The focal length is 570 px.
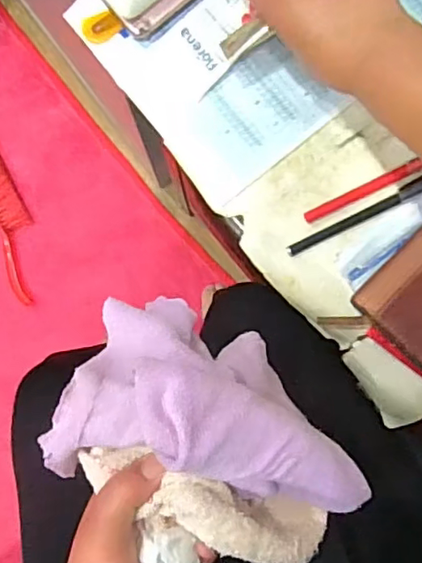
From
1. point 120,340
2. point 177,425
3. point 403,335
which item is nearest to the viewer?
point 177,425

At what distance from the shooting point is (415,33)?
1.206 feet

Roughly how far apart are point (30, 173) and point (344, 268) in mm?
819

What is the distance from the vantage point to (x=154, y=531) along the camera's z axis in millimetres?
332

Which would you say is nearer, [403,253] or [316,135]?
[403,253]

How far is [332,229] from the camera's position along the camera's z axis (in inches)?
18.62

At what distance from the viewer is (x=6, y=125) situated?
112.0 centimetres

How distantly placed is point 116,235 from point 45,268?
15.0cm

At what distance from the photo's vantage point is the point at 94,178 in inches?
43.83

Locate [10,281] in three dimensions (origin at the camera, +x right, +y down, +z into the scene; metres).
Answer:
(-0.383, -0.001, 1.069)

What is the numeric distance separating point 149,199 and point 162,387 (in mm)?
840

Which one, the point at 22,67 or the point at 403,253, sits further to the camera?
the point at 22,67

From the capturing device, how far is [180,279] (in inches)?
41.98

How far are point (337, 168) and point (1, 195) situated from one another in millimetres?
797

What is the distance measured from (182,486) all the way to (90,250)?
2.761 ft

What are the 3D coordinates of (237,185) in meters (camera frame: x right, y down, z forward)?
(0.021, -0.079, 0.481)

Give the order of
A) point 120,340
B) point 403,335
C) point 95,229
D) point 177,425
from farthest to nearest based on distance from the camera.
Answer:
point 95,229
point 403,335
point 120,340
point 177,425

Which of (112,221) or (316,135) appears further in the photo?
(112,221)

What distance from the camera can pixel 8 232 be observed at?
1.084 m

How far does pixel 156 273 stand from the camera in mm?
1079

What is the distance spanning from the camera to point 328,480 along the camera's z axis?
0.317m

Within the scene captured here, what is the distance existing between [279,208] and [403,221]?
0.099m

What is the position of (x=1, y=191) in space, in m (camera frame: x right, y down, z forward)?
(-0.406, -0.174, 1.093)
